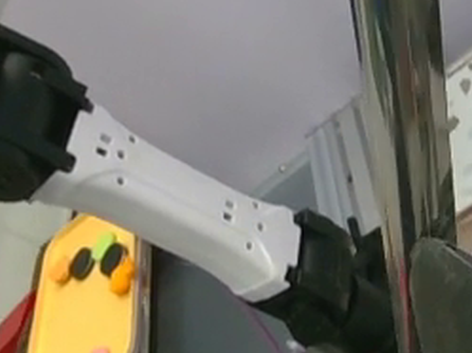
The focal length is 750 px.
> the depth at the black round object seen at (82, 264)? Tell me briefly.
The depth is 40.9 inches.
